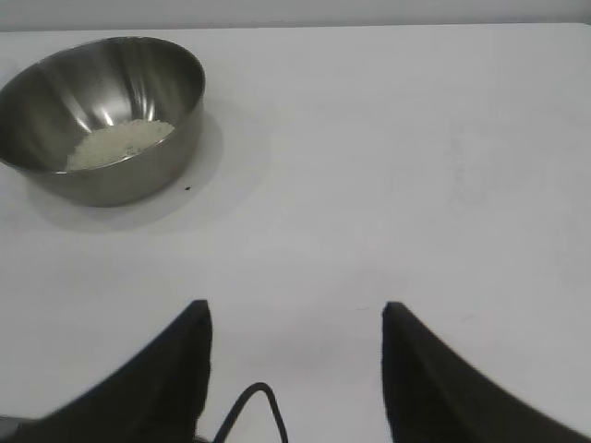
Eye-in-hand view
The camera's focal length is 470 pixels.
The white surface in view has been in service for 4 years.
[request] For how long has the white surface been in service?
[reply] 4 years
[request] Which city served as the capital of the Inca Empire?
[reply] Cusco served as the capital of the Inca Empire.
[request] Camera-to-bowl near (106,114) range?
[reply] The depth is 19.1 inches.
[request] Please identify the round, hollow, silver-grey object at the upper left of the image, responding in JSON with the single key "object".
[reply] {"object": "bowl"}
[request] How far from the bowl near (106,114) is point (380,51)?
[reply] Best guess: 12.9 inches.
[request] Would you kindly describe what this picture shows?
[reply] The picture shows a metal bowl holding a pale, grainy substance on a white surface, with two dark gripper fingers and a thin black looped strand at the lower edge.
